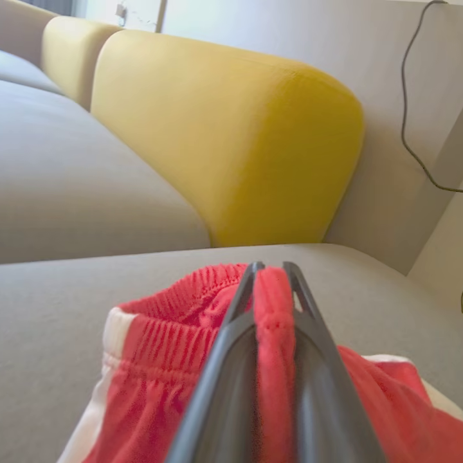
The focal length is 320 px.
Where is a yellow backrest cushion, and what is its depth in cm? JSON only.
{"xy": [237, 119], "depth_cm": 63.5}
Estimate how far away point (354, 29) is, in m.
0.77
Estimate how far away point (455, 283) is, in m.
0.84
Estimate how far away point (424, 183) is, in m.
0.69
